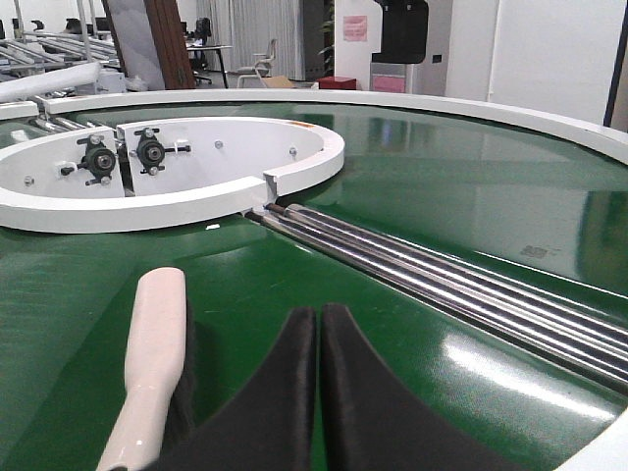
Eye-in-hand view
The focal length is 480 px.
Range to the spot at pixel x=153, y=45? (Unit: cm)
~198.1 cm
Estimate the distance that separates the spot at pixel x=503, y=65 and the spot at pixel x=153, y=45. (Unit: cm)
~240.4 cm
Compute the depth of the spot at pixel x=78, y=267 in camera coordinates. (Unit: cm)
~53.8 cm
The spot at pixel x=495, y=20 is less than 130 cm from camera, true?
no
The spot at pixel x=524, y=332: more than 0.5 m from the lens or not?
no
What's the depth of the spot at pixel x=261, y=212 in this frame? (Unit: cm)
~69.0 cm
